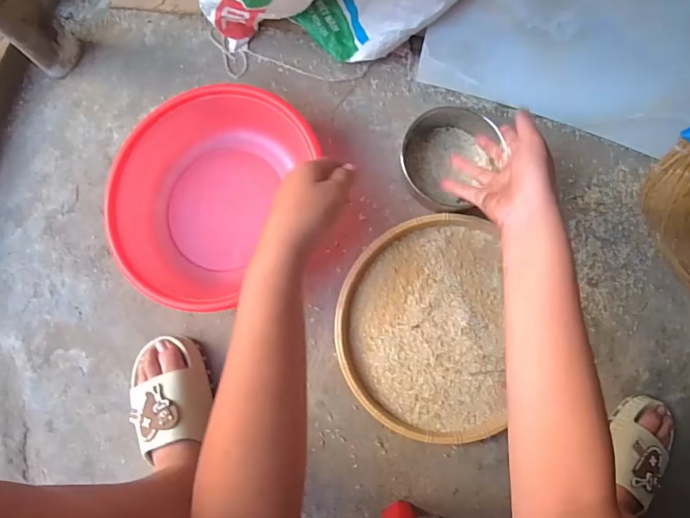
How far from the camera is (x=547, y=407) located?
0.311m

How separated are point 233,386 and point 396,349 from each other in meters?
0.274

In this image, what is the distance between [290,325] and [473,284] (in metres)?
0.290

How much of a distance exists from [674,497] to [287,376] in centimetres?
57.1

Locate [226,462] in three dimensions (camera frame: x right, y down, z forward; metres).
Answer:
(-0.081, 0.133, 0.299)

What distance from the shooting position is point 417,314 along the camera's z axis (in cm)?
56.8

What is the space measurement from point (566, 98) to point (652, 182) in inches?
6.37

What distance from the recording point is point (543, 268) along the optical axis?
1.116ft

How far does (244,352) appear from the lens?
13.35 inches

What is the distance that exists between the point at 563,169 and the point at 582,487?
1.414 feet

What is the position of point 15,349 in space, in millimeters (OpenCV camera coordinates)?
(-486, 116, 585)

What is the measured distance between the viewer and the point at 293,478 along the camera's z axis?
0.315 meters

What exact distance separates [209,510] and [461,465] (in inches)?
14.37

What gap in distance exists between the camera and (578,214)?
57.9 cm

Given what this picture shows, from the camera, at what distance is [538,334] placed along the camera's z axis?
333 millimetres

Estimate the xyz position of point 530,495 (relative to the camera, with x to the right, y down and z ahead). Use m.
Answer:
(0.131, 0.168, 0.301)

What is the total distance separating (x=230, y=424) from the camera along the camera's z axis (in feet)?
1.027

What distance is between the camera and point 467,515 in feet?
1.770
